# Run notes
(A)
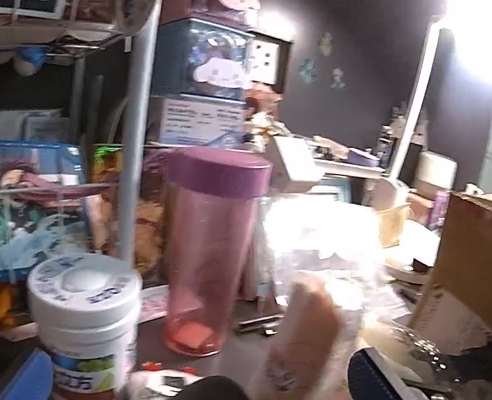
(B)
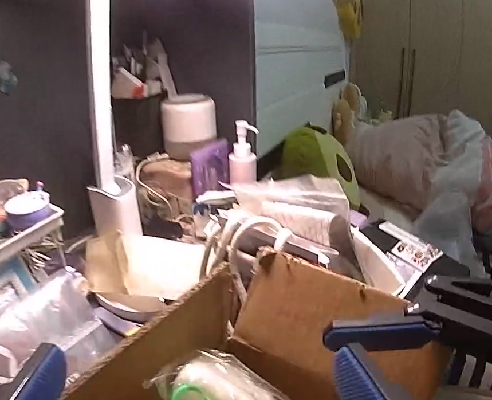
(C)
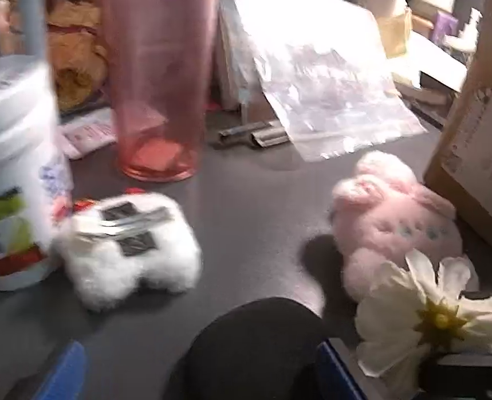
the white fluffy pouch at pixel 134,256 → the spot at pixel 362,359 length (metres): 0.098
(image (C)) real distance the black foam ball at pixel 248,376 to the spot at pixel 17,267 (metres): 0.110
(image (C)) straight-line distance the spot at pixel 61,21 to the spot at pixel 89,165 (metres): 0.120
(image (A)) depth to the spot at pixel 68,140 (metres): 0.410
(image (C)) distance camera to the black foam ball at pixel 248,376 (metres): 0.116
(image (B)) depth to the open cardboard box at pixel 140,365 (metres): 0.160
